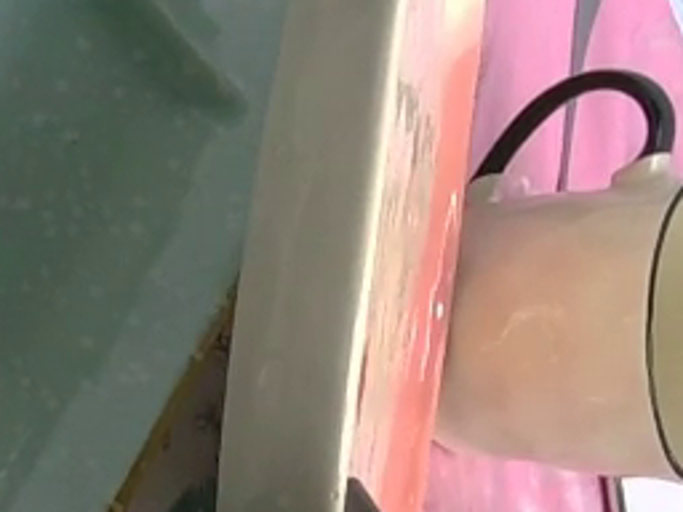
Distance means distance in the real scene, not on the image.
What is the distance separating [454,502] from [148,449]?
0.547 feet

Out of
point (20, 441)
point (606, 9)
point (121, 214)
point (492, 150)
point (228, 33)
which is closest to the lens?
point (20, 441)

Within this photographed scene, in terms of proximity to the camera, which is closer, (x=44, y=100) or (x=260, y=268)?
(x=260, y=268)

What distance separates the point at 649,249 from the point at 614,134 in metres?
0.190

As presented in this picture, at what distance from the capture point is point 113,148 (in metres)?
0.217

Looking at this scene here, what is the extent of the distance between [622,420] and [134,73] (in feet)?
0.518

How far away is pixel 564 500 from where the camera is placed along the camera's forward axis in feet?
1.318

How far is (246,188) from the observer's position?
0.231m

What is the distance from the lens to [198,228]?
0.224 meters

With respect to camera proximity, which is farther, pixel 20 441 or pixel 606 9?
pixel 606 9

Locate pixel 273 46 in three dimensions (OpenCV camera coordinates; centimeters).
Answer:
(-1.6, -4.8, 24.6)

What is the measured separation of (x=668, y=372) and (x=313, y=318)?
0.256m

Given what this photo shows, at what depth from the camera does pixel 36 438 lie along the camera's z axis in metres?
0.193

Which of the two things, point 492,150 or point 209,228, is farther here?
point 492,150

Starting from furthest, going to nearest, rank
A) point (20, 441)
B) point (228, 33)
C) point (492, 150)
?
1. point (492, 150)
2. point (228, 33)
3. point (20, 441)

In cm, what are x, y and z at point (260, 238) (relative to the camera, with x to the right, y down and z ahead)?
(-0.8, -0.2, 10.9)

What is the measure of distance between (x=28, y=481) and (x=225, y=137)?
0.285ft

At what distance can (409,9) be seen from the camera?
0.398 ft

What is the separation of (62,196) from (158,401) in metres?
0.045

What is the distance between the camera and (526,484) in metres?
0.386

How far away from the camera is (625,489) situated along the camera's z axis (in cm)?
45.2

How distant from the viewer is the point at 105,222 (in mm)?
214

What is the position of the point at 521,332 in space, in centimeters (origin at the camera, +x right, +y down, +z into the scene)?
(5.1, 2.2, 29.9)
